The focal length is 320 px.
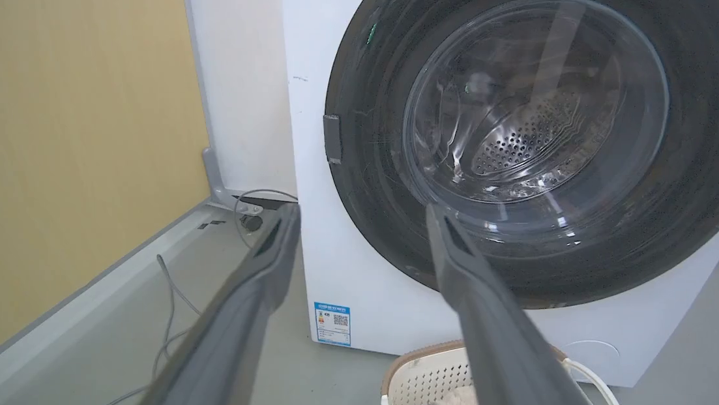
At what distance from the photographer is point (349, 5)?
1.171ft

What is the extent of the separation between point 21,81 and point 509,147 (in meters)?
0.870

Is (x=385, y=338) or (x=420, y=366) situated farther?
(x=385, y=338)

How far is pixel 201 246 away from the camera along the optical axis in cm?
103.1

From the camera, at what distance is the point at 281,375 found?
0.636 m

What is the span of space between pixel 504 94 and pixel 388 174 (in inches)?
7.33

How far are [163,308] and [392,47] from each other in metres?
0.813

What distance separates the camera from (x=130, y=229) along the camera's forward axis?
2.821 ft

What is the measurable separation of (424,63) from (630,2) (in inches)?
8.28

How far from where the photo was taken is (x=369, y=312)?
582mm

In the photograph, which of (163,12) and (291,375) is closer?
(291,375)

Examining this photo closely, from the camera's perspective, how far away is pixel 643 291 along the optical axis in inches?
17.59

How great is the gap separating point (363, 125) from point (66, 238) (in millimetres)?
743

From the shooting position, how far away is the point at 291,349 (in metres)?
0.688

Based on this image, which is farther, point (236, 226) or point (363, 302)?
point (236, 226)

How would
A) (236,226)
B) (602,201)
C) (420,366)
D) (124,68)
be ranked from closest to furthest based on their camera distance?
(602,201) → (420,366) → (124,68) → (236,226)

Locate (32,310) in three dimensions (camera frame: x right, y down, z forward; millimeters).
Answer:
(-679, 224, 653)

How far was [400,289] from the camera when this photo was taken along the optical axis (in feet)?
1.772

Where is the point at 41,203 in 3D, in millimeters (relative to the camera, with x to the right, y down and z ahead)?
(-651, 2, 646)

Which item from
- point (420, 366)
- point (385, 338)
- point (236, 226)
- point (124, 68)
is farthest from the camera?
point (236, 226)

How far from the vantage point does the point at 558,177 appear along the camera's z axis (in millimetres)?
442

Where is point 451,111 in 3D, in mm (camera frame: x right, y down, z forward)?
(126, -125, 430)

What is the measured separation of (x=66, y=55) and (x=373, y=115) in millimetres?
698
